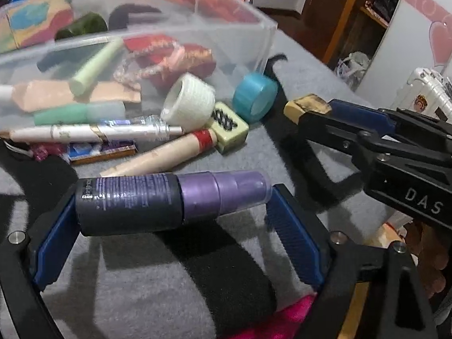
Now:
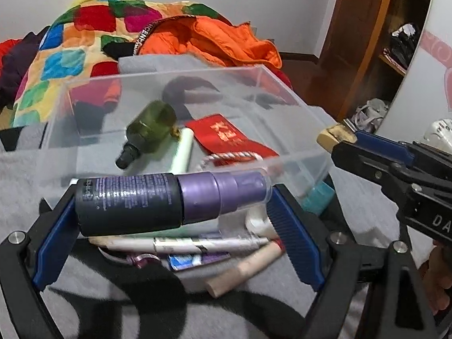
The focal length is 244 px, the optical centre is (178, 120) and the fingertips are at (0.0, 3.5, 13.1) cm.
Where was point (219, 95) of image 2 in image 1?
[165, 17]
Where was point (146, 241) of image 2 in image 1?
[44, 129]
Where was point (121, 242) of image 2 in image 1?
[21, 131]
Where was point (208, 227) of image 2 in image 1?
[112, 114]
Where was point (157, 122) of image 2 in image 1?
[85, 29]
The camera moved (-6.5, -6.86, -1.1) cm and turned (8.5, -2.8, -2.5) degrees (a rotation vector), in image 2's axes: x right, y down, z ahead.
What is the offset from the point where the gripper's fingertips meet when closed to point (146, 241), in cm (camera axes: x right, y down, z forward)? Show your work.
Same point in image 1: (44, 129)
Lens distortion: too large to triangulate
Depth by eye: about 17.3 cm
Right of the camera: about -2.5 cm
Down from the camera: about 9.5 cm
From the fingertips = (right, down, depth) - fingertips = (-2.5, 9.5, 17.3) - (0.0, 3.5, 13.1) = (-2.5, 6.0, 4.2) cm
Would closing now pinch that exact spot? no
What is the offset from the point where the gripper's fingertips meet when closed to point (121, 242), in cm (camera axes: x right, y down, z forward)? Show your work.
Same point in image 1: (21, 131)
Lens distortion: too large to triangulate
Depth by eye: about 17.1 cm
Right of the camera: about -4.5 cm
Down from the camera: about 9.6 cm
From the fingertips = (right, down, depth) - fingertips = (-4.5, 9.6, 17.1) - (0.0, 3.5, 13.1) = (-4.5, 6.1, 4.0) cm
Would closing now pinch that exact spot? no
